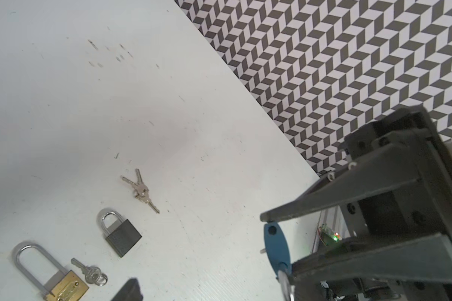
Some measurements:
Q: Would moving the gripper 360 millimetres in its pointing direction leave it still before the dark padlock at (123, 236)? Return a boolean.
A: false
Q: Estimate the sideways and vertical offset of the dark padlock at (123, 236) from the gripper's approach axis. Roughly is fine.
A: 106 millimetres left, 133 millimetres down
